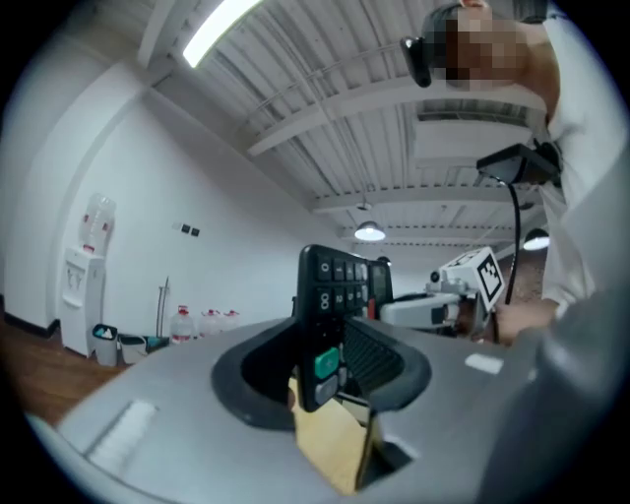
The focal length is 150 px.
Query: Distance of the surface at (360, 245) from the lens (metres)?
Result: 6.01m
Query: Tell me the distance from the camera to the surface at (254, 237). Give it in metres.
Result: 2.09m
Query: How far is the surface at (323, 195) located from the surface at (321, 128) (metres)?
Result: 1.57m
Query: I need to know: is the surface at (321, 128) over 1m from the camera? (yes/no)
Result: yes
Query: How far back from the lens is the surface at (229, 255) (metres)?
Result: 1.78m
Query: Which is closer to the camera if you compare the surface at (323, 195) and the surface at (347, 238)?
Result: the surface at (323, 195)
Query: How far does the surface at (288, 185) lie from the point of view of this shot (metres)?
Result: 2.55m
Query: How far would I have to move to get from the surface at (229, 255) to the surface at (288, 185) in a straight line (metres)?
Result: 1.59m
